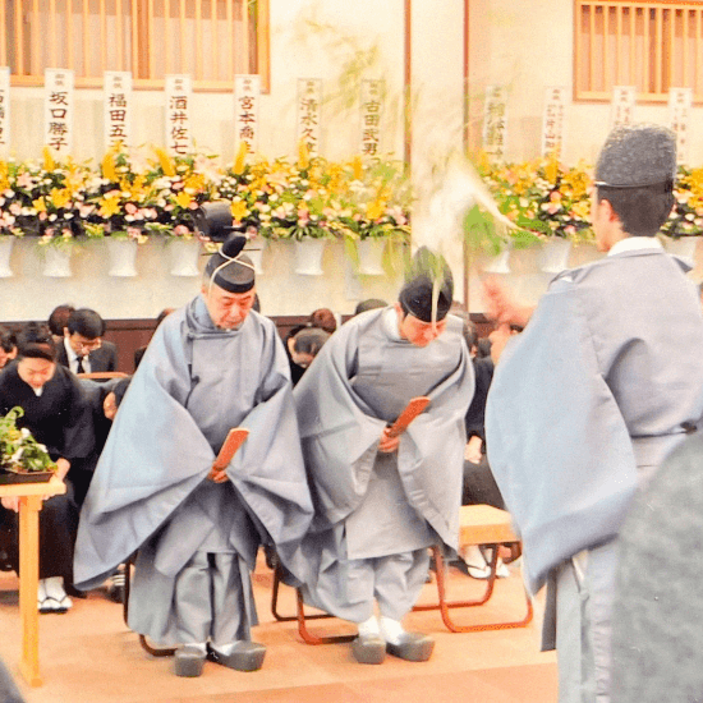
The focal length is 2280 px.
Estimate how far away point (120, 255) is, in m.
15.477
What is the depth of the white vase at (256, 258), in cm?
1610.5
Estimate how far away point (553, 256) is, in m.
16.830
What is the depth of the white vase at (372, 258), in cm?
1543.5
